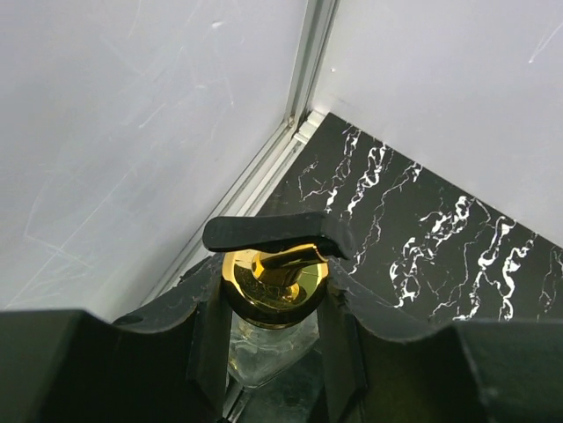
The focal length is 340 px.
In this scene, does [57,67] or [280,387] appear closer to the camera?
[57,67]

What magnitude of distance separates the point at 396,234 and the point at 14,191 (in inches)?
18.41

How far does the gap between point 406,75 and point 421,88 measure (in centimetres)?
2.7

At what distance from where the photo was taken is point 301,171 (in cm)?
54.5

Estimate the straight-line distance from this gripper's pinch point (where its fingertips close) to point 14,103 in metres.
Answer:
0.146

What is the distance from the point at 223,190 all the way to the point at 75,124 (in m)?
0.344

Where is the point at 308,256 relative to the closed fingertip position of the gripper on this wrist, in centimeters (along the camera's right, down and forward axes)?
(1.0, -0.7, -4.7)

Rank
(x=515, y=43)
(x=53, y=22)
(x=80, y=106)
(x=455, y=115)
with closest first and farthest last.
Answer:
1. (x=53, y=22)
2. (x=80, y=106)
3. (x=515, y=43)
4. (x=455, y=115)

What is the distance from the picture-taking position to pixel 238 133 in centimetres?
45.3

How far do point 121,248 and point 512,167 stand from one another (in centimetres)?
51.6

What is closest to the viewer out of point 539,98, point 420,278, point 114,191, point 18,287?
point 18,287

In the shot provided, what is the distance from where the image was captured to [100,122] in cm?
21.8

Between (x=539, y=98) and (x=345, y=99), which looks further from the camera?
(x=345, y=99)

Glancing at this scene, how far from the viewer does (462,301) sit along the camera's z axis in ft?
1.632

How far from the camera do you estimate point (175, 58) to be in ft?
0.818

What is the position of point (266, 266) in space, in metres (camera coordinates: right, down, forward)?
(-0.005, 0.016, 0.108)

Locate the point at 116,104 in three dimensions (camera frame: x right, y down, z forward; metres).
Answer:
(-0.108, -0.072, 0.221)

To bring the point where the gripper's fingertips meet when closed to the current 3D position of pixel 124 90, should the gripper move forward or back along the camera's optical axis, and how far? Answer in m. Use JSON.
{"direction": "forward", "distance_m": 0.072}

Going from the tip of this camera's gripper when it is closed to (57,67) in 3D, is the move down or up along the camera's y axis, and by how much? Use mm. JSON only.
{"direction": "up", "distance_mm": 93}

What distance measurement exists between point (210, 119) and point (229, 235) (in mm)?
283

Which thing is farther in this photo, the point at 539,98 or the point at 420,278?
the point at 420,278

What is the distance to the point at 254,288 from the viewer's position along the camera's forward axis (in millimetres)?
108

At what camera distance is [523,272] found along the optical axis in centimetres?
52.6

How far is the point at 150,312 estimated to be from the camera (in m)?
0.077

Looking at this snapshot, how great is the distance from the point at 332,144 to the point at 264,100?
0.154m

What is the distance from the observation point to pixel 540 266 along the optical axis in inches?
21.01

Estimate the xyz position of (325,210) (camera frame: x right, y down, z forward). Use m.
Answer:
(0.066, -0.007, 0.526)
